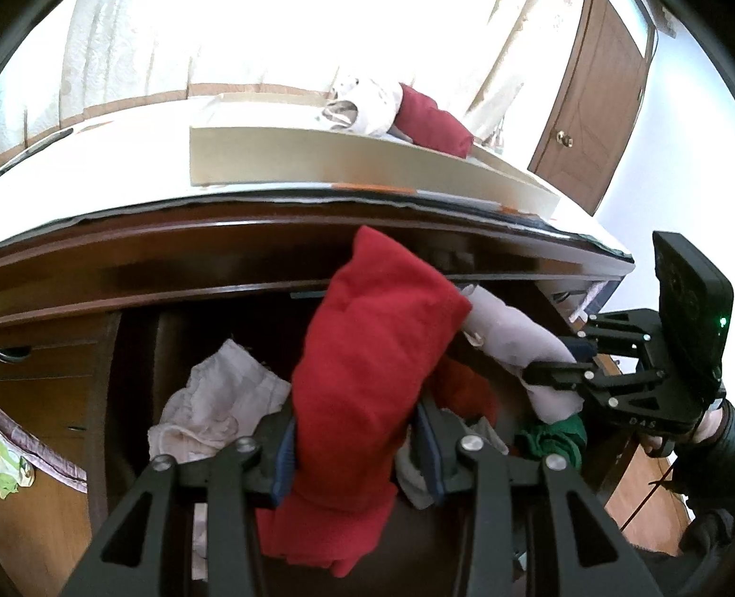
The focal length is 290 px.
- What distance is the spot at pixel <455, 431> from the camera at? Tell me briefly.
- 8.1 centimetres or so.
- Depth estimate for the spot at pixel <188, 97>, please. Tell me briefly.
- Roughly 41.1 centimetres from the viewpoint.
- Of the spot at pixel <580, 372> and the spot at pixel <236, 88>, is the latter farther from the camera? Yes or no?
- yes
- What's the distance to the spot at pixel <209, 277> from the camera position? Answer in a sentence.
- It's 12.2 centimetres away.
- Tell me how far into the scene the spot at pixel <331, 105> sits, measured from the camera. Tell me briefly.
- Estimated at 21.9 centimetres.
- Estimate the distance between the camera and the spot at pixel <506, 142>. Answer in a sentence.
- I'd estimate 82.7 centimetres.
